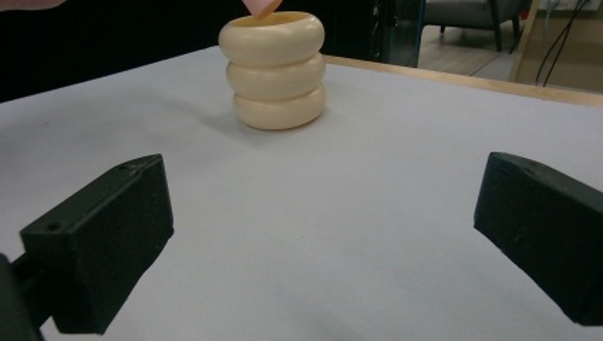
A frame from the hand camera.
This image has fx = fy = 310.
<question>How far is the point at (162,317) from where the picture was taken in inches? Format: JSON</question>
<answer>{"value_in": 6.2}</answer>
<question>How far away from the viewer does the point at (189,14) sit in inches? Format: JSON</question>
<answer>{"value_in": 33.3}</answer>
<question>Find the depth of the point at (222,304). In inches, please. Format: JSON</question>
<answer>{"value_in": 6.3}</answer>
